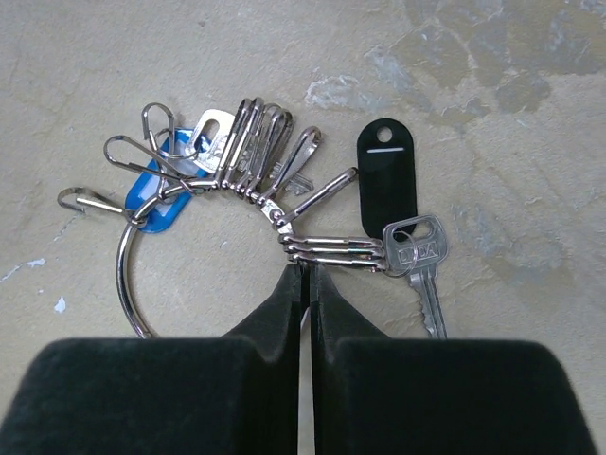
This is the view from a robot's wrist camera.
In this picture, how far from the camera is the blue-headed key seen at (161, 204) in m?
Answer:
0.156m
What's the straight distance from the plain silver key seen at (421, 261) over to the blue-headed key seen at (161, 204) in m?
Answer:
0.110m
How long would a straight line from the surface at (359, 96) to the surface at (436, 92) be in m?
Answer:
0.030m
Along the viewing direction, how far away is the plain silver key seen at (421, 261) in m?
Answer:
0.147m
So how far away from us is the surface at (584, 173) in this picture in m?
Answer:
0.141m
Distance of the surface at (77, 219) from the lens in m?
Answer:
0.162m
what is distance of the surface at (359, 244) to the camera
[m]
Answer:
0.147m
